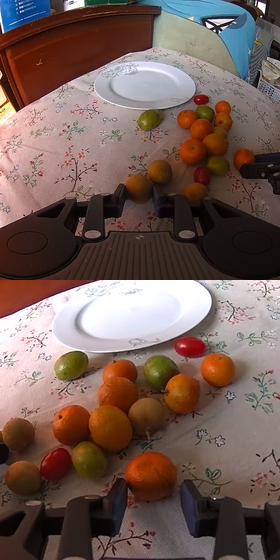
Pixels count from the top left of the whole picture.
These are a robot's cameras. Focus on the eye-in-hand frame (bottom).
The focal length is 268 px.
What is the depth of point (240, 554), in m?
0.060
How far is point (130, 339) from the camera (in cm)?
27.5
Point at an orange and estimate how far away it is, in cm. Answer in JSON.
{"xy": [152, 475], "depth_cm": 16.0}
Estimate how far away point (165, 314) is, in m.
0.308
